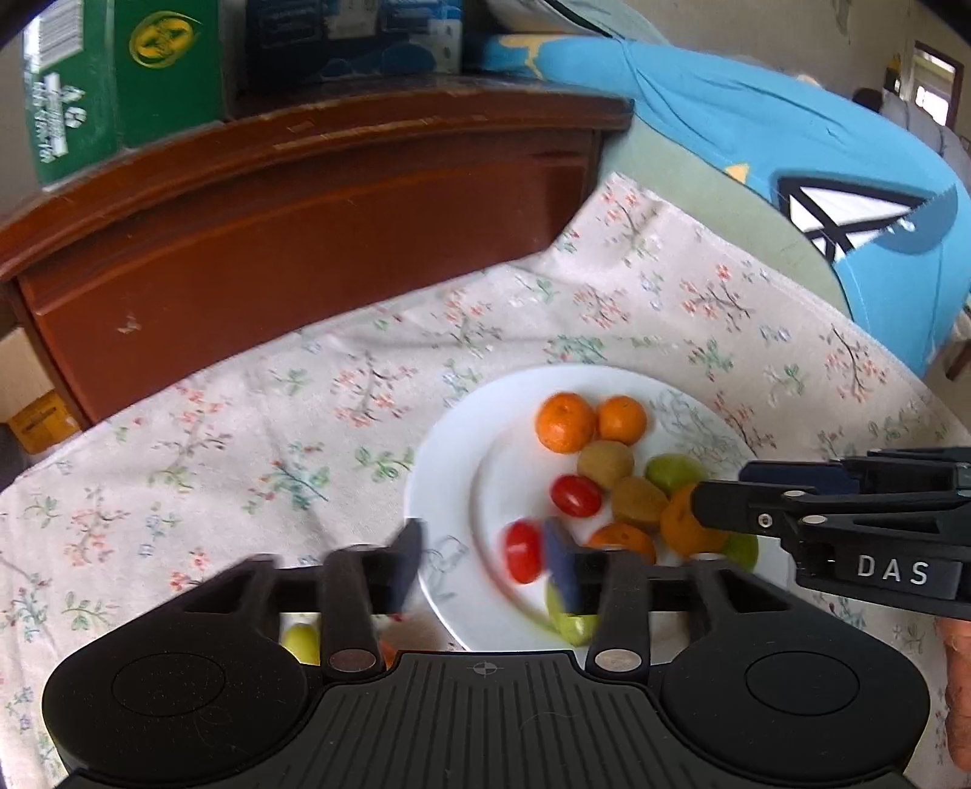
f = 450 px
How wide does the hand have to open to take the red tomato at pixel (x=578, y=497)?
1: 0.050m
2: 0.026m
2: 0.026m

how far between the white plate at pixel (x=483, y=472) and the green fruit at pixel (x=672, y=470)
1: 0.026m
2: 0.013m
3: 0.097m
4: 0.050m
3: 0.097m

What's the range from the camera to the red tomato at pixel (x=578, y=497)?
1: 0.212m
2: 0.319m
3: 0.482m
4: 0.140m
1: 0.212m

